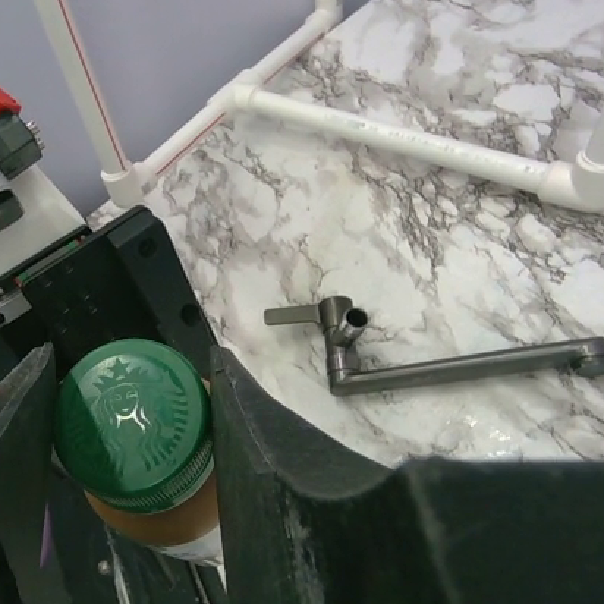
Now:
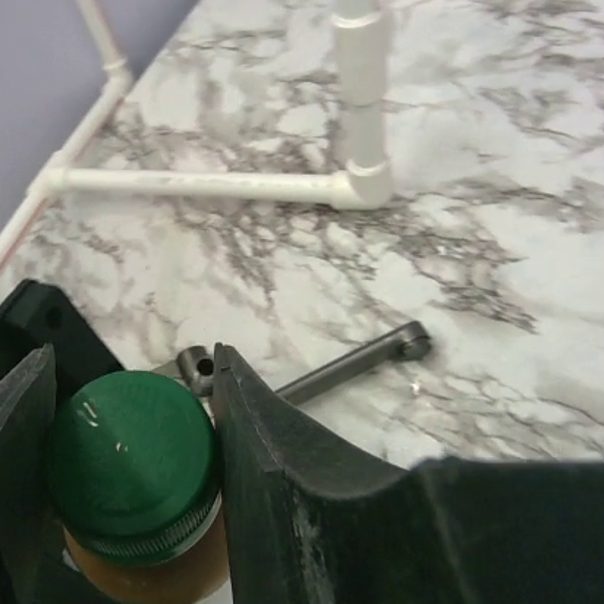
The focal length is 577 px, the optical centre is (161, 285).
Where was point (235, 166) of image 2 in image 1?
[433, 130]
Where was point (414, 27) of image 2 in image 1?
out of view
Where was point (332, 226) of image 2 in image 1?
[528, 217]
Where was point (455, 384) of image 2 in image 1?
out of view
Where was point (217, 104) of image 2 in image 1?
[430, 62]
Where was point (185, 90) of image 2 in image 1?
[397, 39]
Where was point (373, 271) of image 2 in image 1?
[562, 275]
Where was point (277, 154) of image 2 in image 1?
[485, 129]
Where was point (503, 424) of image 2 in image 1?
out of view
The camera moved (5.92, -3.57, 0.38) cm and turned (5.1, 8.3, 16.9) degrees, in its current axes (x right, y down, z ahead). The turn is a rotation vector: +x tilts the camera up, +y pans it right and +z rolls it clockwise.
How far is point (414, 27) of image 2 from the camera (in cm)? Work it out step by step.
Same point in image 1: out of view, so can't triangulate
Depth ≈ 55.2 cm
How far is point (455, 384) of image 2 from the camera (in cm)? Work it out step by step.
Same point in image 1: out of view, so can't triangulate
Depth ≈ 41.3 cm
